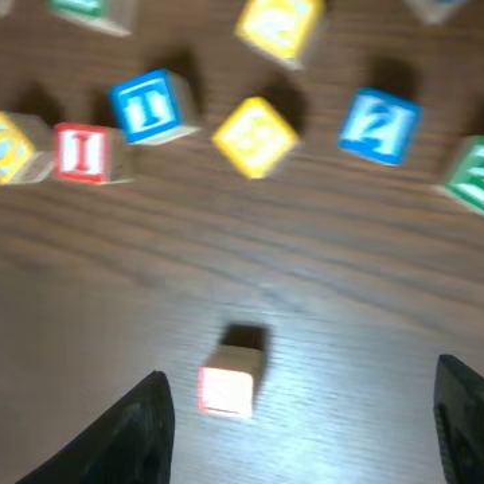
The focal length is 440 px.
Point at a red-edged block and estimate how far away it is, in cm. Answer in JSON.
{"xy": [93, 149], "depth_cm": 23.0}
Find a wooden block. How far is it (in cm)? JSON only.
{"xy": [12, 143], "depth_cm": 23.6}
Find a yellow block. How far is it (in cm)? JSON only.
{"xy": [277, 22], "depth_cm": 20.5}
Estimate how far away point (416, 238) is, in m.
0.24
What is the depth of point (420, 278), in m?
0.25
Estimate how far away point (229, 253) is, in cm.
26.1
